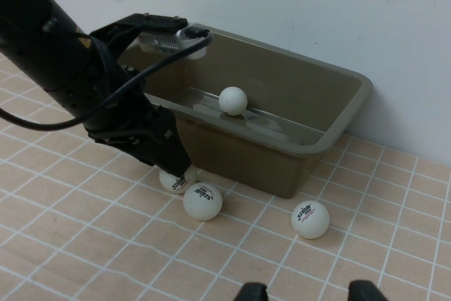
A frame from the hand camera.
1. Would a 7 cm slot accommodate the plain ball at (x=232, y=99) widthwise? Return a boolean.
True
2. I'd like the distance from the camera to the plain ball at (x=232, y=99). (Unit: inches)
Maybe 25.4 in.
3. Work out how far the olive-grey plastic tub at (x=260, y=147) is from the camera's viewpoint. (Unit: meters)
It's about 0.487 m away.
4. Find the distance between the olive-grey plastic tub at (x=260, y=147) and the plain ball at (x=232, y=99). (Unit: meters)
roughly 0.185 m
